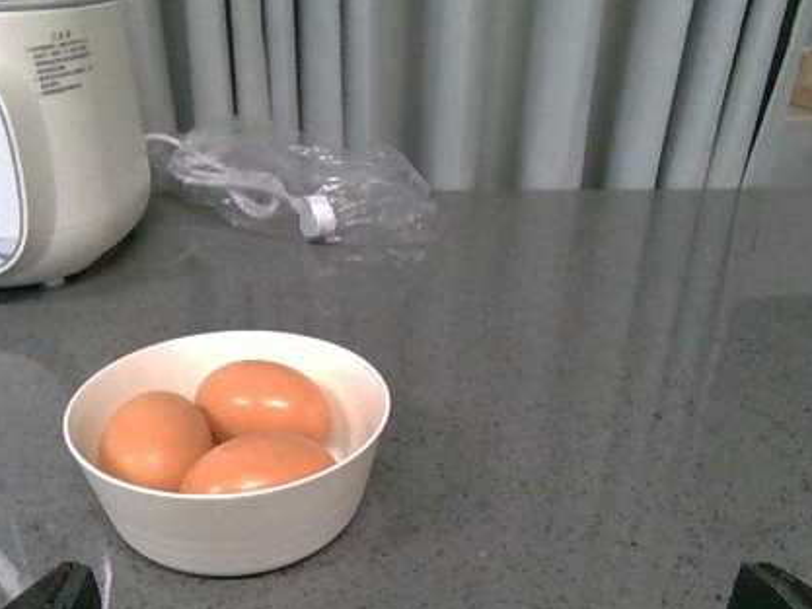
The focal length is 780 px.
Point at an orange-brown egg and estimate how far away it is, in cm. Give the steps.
Position in the image: (250, 395)
Endpoints: (197, 399), (328, 402)
Apparent span = sqrt((328 - 197)**2 + (402 - 399)**2) = 131 px
Actual span ~ 5.2 cm
Distance from the camera = focal length * actual span / apparent span = 780 * 5.2 / 131 = 31.0 cm
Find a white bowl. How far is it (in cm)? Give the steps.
Position in the image: (254, 532)
Endpoints: (73, 453), (374, 453)
Apparent span = 374 - 73 = 301 px
Actual span ~ 10.3 cm
Distance from the camera = focal length * actual span / apparent span = 780 * 10.3 / 301 = 26.7 cm
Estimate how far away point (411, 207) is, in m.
0.583
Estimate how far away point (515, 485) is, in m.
0.315
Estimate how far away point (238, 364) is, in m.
0.316
